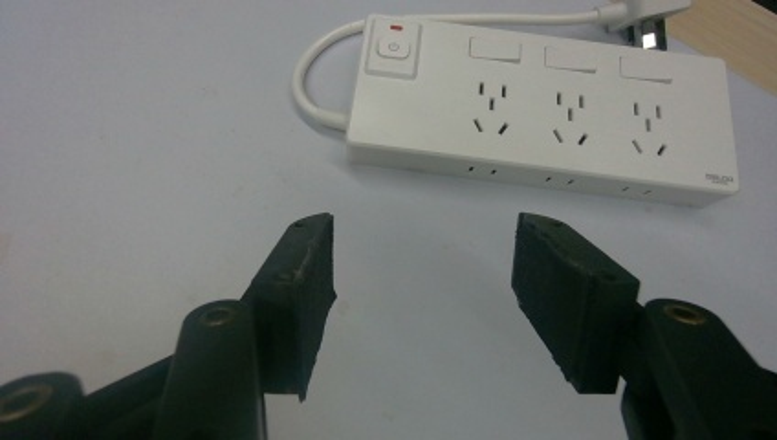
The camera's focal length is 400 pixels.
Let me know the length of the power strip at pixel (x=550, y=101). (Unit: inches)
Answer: Tip to tip, the power strip at pixel (x=550, y=101) measures about 8.3 in.
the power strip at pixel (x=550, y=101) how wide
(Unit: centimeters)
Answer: To grasp the power strip at pixel (x=550, y=101), the gripper must open about 8.8 cm.
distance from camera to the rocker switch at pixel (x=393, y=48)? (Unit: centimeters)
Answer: The rocker switch at pixel (x=393, y=48) is at a depth of 22.4 cm.
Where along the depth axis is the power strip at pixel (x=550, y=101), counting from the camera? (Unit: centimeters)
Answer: From the lens, the power strip at pixel (x=550, y=101) is about 22.1 cm away.
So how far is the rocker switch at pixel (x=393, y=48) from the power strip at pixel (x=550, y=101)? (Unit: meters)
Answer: distance from the rocker switch at pixel (x=393, y=48) to the power strip at pixel (x=550, y=101) is roughly 0.093 m
